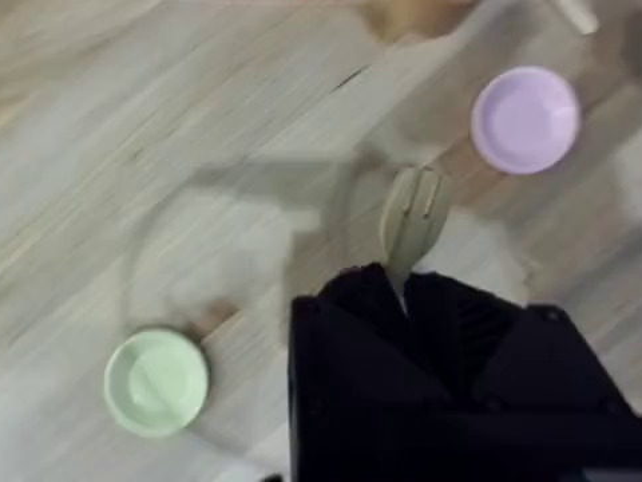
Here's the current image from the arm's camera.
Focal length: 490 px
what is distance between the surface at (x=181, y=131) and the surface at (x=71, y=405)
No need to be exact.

About 9 inches

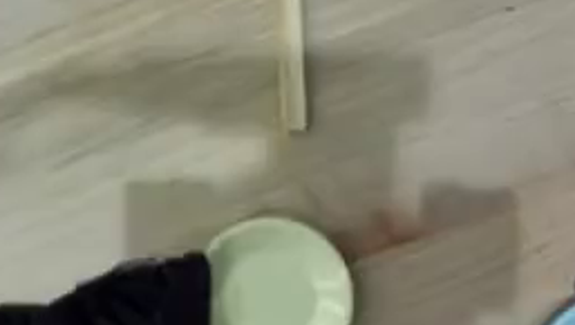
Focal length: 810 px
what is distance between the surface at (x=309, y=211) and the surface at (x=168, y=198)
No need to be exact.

About 3 inches

